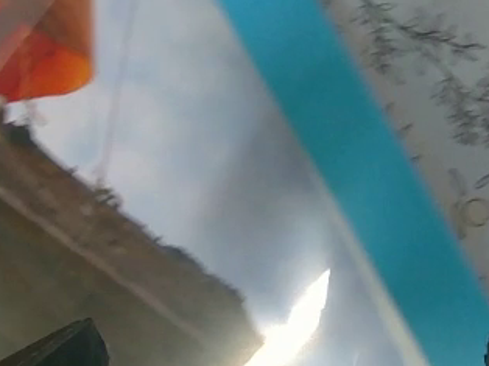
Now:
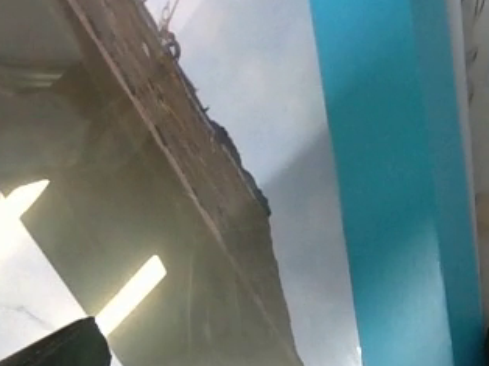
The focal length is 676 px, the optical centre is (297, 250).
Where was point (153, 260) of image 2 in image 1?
out of view
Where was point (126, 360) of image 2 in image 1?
out of view
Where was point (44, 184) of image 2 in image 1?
out of view
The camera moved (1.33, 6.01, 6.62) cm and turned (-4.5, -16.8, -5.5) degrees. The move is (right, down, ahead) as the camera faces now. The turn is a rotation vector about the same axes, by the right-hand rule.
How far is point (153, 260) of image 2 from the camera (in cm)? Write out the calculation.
Same point in image 1: out of view, so can't triangulate
Depth ≈ 19.2 cm
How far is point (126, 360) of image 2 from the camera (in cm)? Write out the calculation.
Same point in image 1: out of view, so can't triangulate
Depth ≈ 20.8 cm
